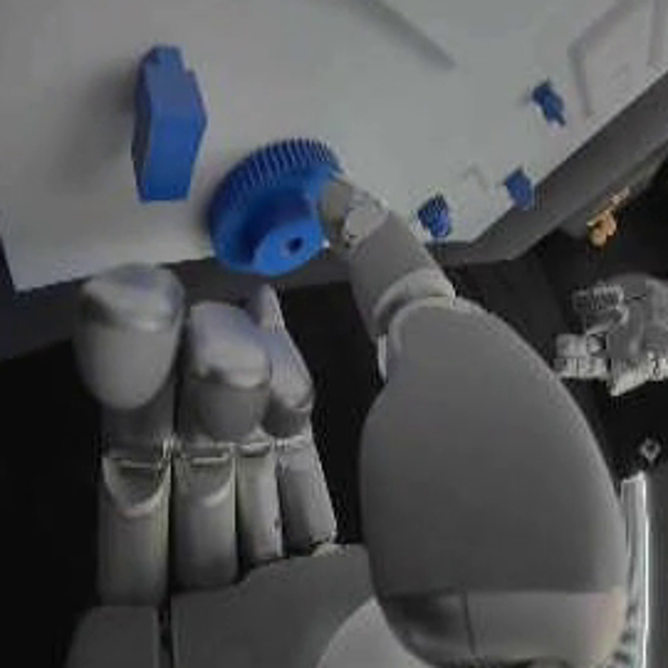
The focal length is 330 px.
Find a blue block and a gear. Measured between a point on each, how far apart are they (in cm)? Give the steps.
Blue block: pixel (169, 119), depth: about 5.6 cm
Gear: pixel (275, 209), depth: about 11.7 cm
Gap across the image: about 1.2 cm
Depth gap = 11.7 - 5.6 = 6.1 cm
Straight-line distance = sqrt(gap across the image^2 + depth gap^2) = sqrt(1.2^2 + 6.1^2) = 6.2 cm
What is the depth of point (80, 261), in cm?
10.4
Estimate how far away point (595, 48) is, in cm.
11.3
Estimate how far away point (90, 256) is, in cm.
10.6
